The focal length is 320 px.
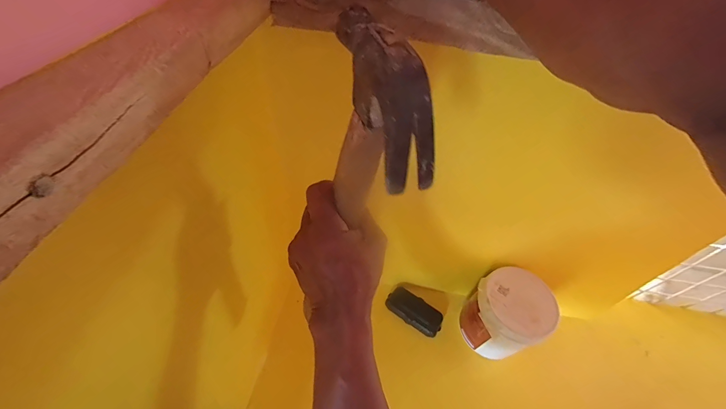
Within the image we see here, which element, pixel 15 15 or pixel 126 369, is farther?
pixel 15 15

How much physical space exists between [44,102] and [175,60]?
0.07m

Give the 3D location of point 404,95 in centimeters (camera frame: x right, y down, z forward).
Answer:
(2.2, -5.6, 16.4)

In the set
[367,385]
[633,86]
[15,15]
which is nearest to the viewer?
[633,86]

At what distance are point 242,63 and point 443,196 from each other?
30.8 cm

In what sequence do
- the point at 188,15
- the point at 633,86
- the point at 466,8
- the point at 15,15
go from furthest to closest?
1. the point at 15,15
2. the point at 466,8
3. the point at 633,86
4. the point at 188,15

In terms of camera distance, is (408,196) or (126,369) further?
(408,196)

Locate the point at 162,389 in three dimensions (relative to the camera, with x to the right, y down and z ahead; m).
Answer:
(-0.175, 0.161, 0.279)

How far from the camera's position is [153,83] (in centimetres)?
16.2

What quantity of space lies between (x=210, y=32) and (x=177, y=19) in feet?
0.06

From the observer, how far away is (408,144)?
17.0cm

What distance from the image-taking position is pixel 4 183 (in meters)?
0.11

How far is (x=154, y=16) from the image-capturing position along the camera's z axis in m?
0.19

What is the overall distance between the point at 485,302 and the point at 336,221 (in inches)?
13.63

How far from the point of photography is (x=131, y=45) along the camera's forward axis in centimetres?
16.3

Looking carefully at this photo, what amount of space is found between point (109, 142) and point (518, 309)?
52.8 centimetres

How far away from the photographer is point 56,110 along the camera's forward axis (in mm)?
126

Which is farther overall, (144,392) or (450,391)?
(450,391)

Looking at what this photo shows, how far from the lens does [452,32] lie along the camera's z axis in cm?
26.9

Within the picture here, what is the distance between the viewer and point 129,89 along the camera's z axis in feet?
0.49

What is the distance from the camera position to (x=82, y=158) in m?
0.13

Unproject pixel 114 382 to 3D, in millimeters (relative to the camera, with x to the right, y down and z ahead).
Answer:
(-193, 139, 249)

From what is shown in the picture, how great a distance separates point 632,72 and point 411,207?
0.984ft
